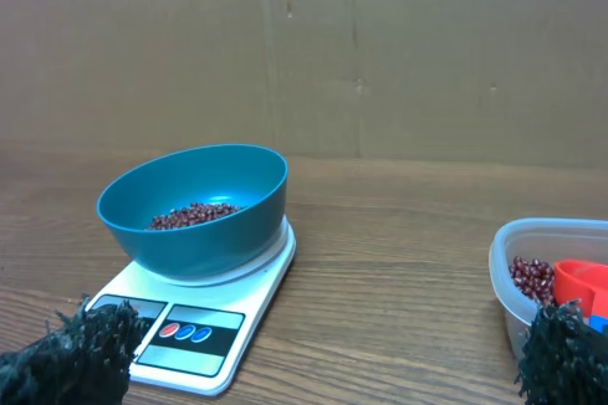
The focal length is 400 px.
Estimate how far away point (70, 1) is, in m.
0.680
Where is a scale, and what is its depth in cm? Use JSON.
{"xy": [205, 312], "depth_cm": 32.9}
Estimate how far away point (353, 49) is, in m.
0.588
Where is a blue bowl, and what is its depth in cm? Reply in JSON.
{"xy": [233, 174], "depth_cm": 44.5}
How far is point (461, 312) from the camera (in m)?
0.338
